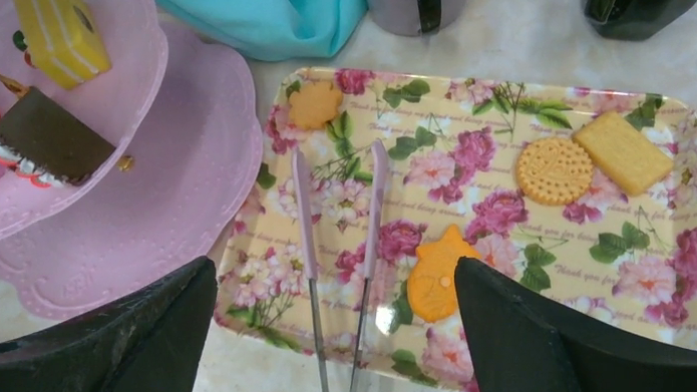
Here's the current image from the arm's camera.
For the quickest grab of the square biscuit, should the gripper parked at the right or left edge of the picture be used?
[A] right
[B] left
[A]
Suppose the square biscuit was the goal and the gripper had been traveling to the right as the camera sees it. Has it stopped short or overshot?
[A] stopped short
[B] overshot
[A]
